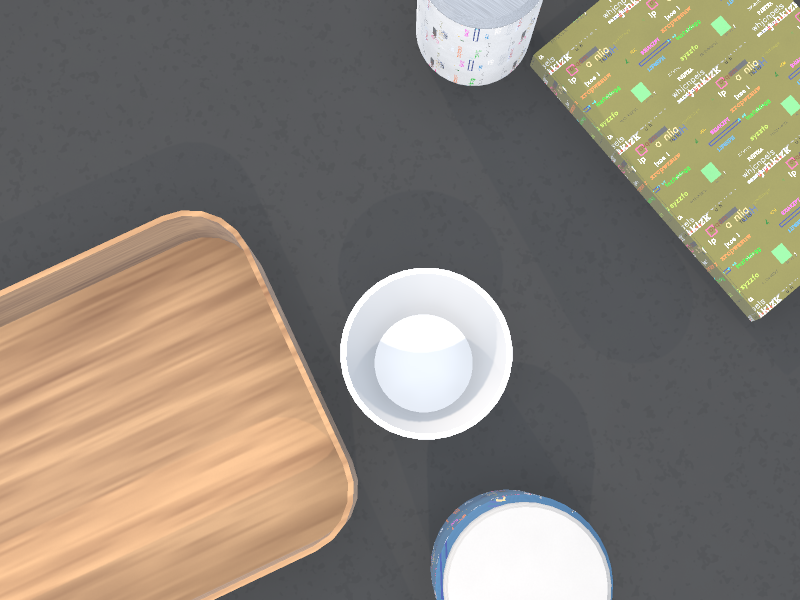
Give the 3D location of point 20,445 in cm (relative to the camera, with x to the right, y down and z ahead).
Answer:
(-21.2, 8.1, 82.3)

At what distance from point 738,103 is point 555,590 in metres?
0.304

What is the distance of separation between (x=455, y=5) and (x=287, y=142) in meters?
0.159

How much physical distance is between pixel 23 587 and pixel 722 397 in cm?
40.4

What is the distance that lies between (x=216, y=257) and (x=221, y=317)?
3.4 cm

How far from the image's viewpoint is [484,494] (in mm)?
801

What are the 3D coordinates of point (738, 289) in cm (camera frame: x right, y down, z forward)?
(18.7, -0.6, 81.3)

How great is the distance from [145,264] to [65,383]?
3.16 inches

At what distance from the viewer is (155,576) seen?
815 millimetres

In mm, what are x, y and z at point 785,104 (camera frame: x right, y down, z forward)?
(216, -109, 823)

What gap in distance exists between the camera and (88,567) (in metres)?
0.815

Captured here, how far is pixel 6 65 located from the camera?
84.9 centimetres

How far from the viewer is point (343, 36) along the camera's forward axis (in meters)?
0.851

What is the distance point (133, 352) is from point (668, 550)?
320 mm

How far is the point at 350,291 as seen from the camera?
835 millimetres

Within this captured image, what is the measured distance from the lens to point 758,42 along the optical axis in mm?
827

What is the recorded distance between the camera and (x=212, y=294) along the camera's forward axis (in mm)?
832

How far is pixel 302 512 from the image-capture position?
819 mm
